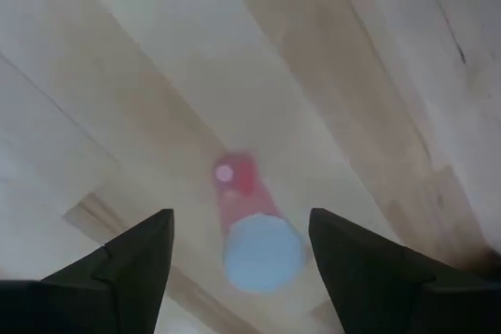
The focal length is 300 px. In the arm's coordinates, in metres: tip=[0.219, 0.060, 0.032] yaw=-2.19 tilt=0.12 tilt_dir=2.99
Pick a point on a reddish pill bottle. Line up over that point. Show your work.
Reddish pill bottle: pixel (252, 232)
Where the gripper would land: (243, 219)
Offset right in the image ≈ 0.000 m
Offset up in the image ≈ 0.003 m
Image right, in the arm's axes = (cos(yaw), sin(yaw)) = (cos(-2.19), sin(-2.19)) = (-0.580, -0.814)
Image up, in the arm's axes = (-sin(yaw), cos(yaw)) = (0.814, -0.580)
Move = offset right × image right + offset up × image up = 0.000 × (-0.580, -0.814) + 0.003 × (0.814, -0.580) = (0.002, -0.002) m
New position = tip + move = (0.219, 0.060) + (0.002, -0.002) = (0.221, 0.058) m
Distance to move = √(0.002² + (-0.002)²) = 0.003 m
Already lined up (within 0.02 m)? 0.003 < 0.02, so yes
